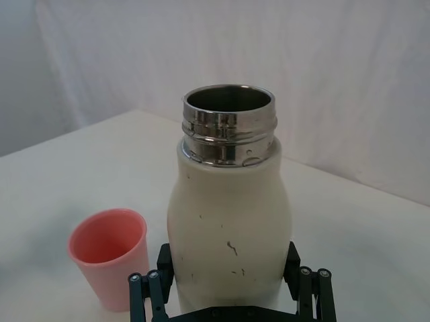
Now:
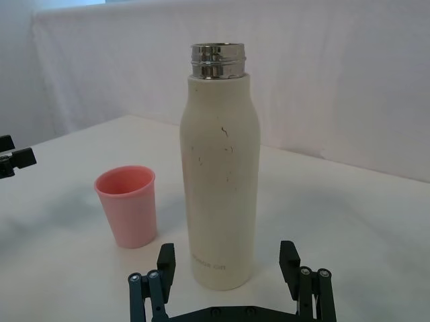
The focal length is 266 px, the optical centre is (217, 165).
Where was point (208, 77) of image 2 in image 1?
[209, 162]
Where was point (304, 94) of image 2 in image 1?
[342, 106]
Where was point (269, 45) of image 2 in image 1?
[301, 43]
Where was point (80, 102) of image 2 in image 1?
[88, 91]
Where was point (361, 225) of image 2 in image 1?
[410, 295]
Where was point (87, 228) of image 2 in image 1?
[72, 272]
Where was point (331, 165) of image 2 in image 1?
[368, 192]
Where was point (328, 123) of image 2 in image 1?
[370, 143]
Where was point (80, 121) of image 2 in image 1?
[88, 111]
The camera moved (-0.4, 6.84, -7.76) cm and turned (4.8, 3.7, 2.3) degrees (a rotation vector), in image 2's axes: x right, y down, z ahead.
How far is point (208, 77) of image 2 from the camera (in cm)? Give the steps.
Same point in image 1: (209, 162)
Lens distortion: small
Without the rotation = (209, 162) rotated by (-4.8, -3.7, -2.3) degrees = (192, 185)
Disparity in y = 185 − 77 = 108 px
Pixels from centre = 185 − 165 = 20 px
Depth = (focal length × move down − pixels from centre × move ahead) ÷ disparity = (266 × 6.84 − 20 × (-7.76)) ÷ 108 = (1819.44 − (-155.2)) ÷ 108 = 1974.64 ÷ 108 = 18.3 cm
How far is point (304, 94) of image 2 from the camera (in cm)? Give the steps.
Same point in image 1: (342, 106)
Lens distortion: small
Without the rotation = (342, 106) rotated by (-4.8, -3.7, -2.3) degrees = (318, 126)
Disparity in y = 126 − 94 = 32 px
Pixels from centre = 126 − 165 = -39 px
Depth = (focal length × move down − pixels from centre × move ahead) ÷ disparity = (266 × 6.84 − (-39) × (-7.76)) ÷ 32 = (1819.44 − 302.64) ÷ 32 = 1516.8 ÷ 32 = 47.4 cm
